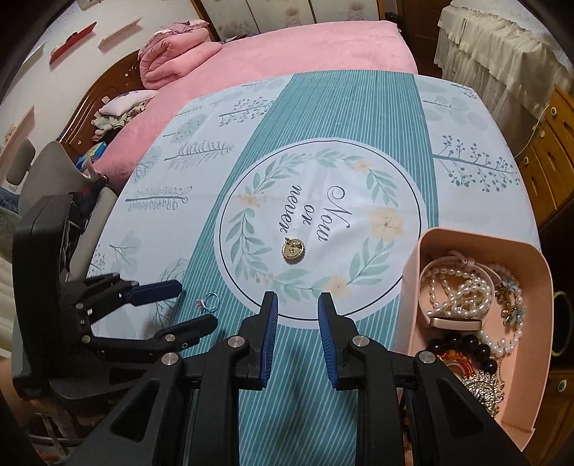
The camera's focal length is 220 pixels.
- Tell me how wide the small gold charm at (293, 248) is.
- That'd be about 2.0 centimetres.
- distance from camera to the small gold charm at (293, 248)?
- Its depth is about 18.8 centimetres.
